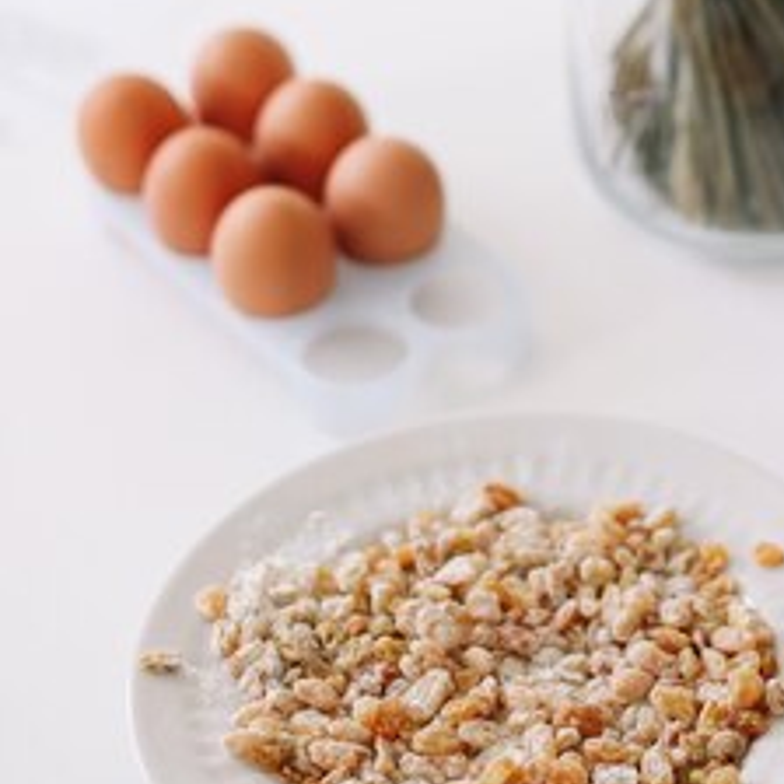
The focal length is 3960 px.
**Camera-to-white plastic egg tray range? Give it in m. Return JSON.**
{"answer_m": 1.3}

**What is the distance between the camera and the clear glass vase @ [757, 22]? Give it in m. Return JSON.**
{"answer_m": 1.3}

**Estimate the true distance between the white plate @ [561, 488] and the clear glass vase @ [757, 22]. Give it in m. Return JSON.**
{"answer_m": 0.2}

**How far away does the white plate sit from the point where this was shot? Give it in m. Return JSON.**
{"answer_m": 1.2}

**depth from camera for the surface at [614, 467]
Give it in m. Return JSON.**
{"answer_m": 1.2}

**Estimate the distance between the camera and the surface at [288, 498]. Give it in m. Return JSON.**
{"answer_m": 1.2}

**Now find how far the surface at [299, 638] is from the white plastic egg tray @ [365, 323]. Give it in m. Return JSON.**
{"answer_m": 0.2}

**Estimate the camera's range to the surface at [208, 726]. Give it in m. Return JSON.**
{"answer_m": 1.2}

